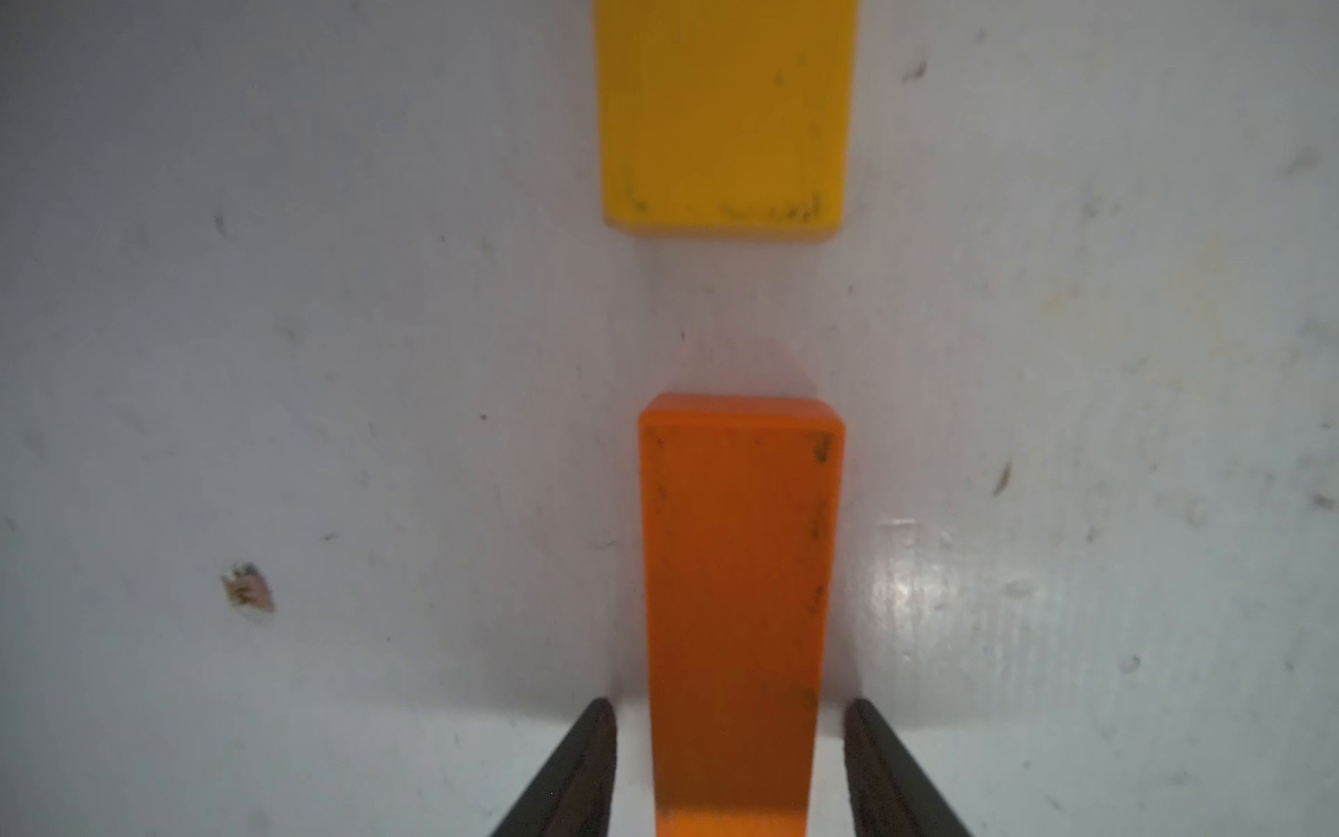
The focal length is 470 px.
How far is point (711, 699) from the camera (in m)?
0.076
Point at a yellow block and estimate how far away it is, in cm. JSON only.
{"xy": [722, 77], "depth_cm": 5.3}
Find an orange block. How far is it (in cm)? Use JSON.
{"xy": [750, 612], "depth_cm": 7.0}
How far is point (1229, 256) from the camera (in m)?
0.065
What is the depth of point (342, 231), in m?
0.071
